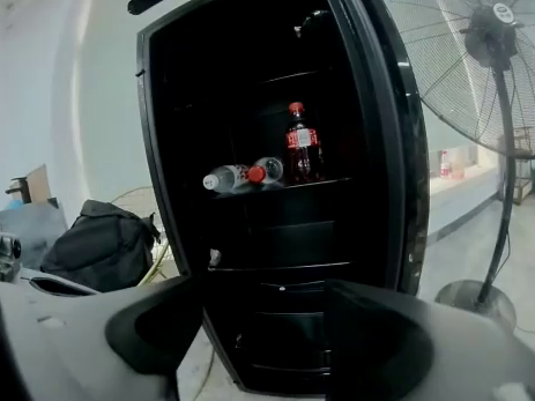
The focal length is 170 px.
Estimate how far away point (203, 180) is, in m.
0.361
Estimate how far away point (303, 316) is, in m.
0.481
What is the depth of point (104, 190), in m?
0.813
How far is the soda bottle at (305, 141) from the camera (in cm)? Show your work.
Actual span ≈ 6.2 cm
Opposite edges: (288, 143), (319, 140)
Span in the image = √((319 − 288)² + (143 − 140)²) = 31 px
Depth = focal length × actual span ÷ span in the image = 170 × 6.2 ÷ 31 = 34.0 cm
